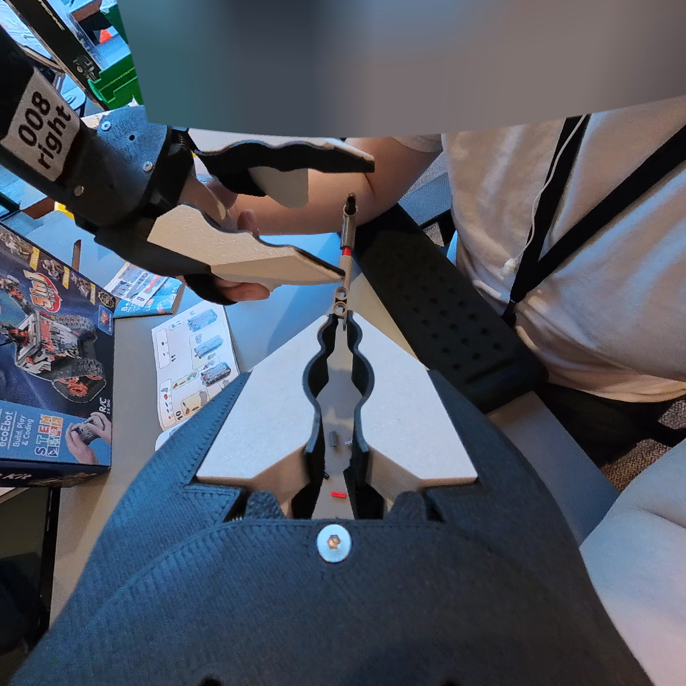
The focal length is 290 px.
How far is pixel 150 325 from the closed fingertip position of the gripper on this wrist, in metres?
0.457

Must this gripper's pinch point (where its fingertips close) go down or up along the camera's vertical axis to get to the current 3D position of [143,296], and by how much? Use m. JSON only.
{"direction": "up", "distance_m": 0.068}

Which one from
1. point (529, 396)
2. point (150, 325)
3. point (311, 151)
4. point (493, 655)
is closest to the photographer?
point (493, 655)

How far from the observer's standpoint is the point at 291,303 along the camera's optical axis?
0.424 m

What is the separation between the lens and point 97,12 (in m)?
1.293

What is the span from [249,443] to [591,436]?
1.516ft

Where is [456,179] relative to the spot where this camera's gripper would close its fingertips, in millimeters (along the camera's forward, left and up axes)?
(143, -117, 154)

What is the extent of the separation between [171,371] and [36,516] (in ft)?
0.798

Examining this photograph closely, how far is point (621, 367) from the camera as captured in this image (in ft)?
0.983

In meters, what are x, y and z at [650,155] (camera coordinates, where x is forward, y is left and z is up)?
(0.178, -0.190, 0.116)

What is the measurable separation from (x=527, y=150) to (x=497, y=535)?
0.295 metres

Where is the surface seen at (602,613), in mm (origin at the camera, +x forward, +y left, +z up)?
(45, -41, -43)

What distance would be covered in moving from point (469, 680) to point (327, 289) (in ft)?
1.320

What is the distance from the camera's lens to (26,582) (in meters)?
0.341

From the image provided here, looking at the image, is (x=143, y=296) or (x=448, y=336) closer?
(x=448, y=336)

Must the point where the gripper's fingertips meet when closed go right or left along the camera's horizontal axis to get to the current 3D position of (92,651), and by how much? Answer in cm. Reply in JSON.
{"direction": "left", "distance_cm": 3.4}

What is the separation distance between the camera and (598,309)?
24.5cm

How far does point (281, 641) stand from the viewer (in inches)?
1.58

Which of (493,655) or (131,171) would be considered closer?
(493,655)

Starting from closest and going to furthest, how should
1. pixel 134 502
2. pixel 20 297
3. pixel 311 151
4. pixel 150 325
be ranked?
1. pixel 134 502
2. pixel 311 151
3. pixel 20 297
4. pixel 150 325

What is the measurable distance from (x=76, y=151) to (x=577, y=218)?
1.120 feet

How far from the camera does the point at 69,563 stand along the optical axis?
0.338 m

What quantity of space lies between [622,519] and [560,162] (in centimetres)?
26.2

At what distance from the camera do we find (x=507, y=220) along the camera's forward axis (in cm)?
28.0

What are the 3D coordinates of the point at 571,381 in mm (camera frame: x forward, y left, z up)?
(353, -281, -47)

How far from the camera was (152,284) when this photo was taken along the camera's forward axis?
0.516 meters

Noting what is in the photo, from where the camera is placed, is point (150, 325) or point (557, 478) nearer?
point (557, 478)
